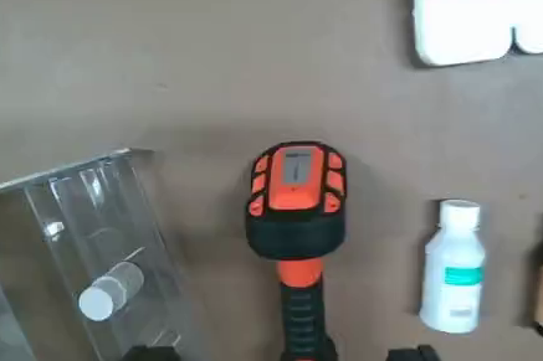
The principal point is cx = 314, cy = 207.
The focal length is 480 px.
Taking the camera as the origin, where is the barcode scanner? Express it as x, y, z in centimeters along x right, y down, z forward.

(-1.3, 3.9, 32.7)

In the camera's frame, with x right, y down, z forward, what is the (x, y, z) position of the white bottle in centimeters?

(10.6, 4.6, 36.5)

